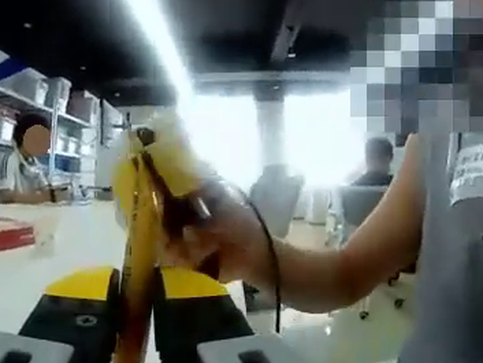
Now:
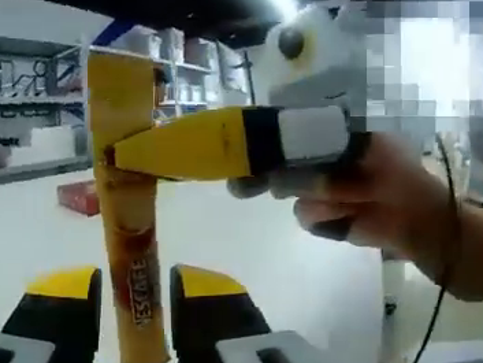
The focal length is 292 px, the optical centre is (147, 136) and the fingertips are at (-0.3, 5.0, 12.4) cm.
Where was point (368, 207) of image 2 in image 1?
[234, 247]
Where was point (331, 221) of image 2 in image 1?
[205, 258]
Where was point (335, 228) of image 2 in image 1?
[206, 265]
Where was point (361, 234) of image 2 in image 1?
[228, 270]
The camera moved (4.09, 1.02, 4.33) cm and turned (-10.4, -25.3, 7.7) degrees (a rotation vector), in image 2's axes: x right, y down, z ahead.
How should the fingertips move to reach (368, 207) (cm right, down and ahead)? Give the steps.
Match in image 1: (234, 247)
Lens distortion: too large to triangulate
Depth ≈ 14.4 cm
Right of the camera ≈ 14.3 cm
Down from the camera ≈ 4.6 cm
Offset = (right, down, depth) - fingertips = (14.3, 4.6, 14.4) - (-0.3, 5.0, 12.4) = (14.6, -0.4, 2.0) cm
If I closed now, would that point be between the fingertips? no
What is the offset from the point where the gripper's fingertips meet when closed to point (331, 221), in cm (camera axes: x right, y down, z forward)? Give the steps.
Match in image 1: (205, 258)
Lens distortion: too large to triangulate
Depth ≈ 16.1 cm
Right of the camera ≈ 12.4 cm
Down from the camera ≈ 5.7 cm
Offset = (right, down, depth) - fingertips = (12.4, 5.7, 16.1) - (-0.3, 5.0, 12.4) = (12.7, 0.7, 3.7) cm
If I closed now, would that point be between the fingertips? no
